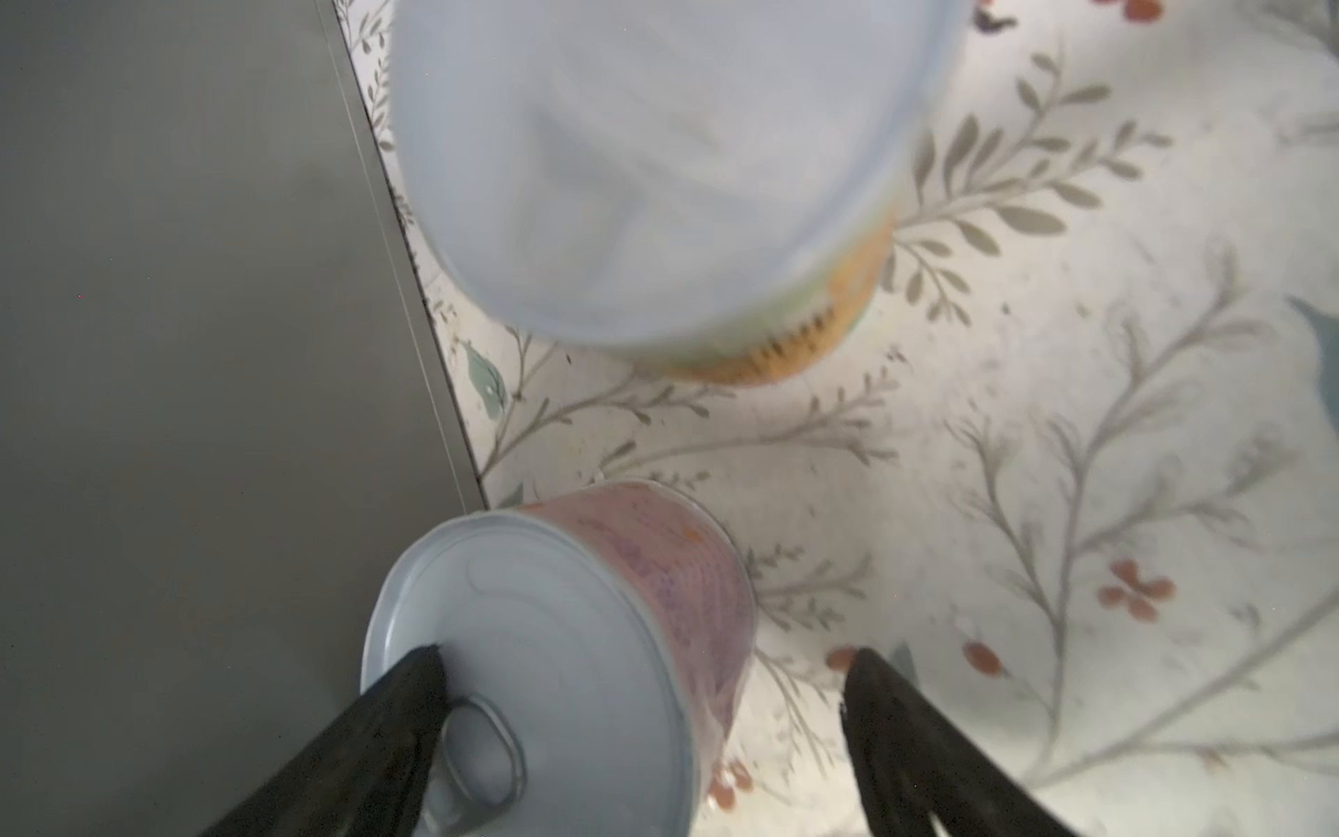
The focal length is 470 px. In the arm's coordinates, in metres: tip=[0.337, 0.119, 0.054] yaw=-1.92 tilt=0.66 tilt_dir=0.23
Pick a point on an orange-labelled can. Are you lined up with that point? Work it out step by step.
Orange-labelled can: pixel (653, 159)
Spot straight below the gripper: (640, 676)
Offset right in the picture ~ 0.020 m
Offset up in the picture ~ 0.074 m
Picture right, in the arm's axes = (cos(yaw), sin(yaw)) = (cos(-1.92), sin(-1.92)) = (-0.342, -0.940)
Picture up, in the arm's axes = (-sin(yaw), cos(yaw)) = (0.940, -0.342)
Move = offset right * picture right + offset up * picture up = 0.020 * (-0.342, -0.940) + 0.074 * (0.940, -0.342) = (0.063, -0.044) m
Goal = tip + move = (0.337, 0.119) + (0.063, -0.044) = (0.400, 0.075) m
Distance to move = sqrt(0.063**2 + (-0.044)**2) = 0.077 m
Lined up (within 0.02 m)? 0.077 >= 0.02, so no
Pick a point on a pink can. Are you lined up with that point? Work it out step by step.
Pink can: pixel (551, 637)
Spot straight below the gripper: (640, 676)
Offset right in the picture ~ -0.009 m
Offset up in the picture ~ 0.011 m
Picture right, in the arm's axes = (cos(yaw), sin(yaw)) = (cos(-1.92), sin(-1.92)) = (-0.342, -0.940)
Picture up, in the arm's axes = (-sin(yaw), cos(yaw)) = (0.940, -0.342)
Move = offset right * picture right + offset up * picture up = -0.009 * (-0.342, -0.940) + 0.011 * (0.940, -0.342) = (0.013, 0.005) m
Goal = tip + move = (0.337, 0.119) + (0.013, 0.005) = (0.350, 0.124) m
Distance to move = sqrt(0.013**2 + 0.005**2) = 0.014 m
Lined up (within 0.02 m)? 0.014 < 0.02, so yes
